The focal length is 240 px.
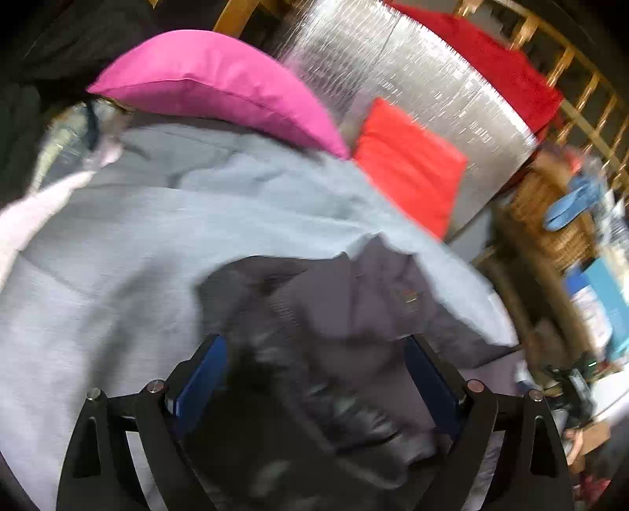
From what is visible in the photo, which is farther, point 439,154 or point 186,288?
point 439,154

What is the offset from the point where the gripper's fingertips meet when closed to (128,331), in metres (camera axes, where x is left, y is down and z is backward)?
(0.149, 0.015, -0.018)

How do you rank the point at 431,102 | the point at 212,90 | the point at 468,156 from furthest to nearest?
the point at 468,156
the point at 431,102
the point at 212,90

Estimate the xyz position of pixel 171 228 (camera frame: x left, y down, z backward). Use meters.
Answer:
(0.160, -0.046, -0.236)

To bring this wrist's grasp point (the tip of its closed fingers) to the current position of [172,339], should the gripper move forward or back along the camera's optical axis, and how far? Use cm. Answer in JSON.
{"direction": "forward", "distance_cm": 3.6}

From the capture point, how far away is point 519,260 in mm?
837

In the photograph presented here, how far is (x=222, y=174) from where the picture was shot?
0.344 meters

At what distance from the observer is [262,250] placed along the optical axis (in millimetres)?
282

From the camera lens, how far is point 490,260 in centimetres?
96.9

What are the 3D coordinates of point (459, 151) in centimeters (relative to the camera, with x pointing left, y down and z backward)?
(-56.7, -45.9, -72.8)

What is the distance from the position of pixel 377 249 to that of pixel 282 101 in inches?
10.84

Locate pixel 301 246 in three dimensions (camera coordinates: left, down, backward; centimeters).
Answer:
(1.6, -3.1, -32.2)

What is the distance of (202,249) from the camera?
24.0 centimetres

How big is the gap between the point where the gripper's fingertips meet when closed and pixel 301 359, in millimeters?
57

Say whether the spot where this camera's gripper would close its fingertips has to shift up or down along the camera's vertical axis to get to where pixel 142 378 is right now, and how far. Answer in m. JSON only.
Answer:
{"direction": "down", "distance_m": 0.047}

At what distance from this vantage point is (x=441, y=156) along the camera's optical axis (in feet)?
2.329

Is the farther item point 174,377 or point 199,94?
point 199,94

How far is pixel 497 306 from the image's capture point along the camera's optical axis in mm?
612

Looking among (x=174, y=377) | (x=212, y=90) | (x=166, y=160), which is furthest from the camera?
(x=166, y=160)

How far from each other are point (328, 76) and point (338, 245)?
0.685m

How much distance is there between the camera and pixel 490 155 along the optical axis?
693 mm

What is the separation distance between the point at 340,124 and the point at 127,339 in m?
0.881

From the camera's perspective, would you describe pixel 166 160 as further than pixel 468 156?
No

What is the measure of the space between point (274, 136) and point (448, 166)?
66.5cm

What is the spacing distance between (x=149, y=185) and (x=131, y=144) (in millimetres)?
144

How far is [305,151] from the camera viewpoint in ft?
1.378

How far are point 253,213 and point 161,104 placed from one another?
0.795 ft
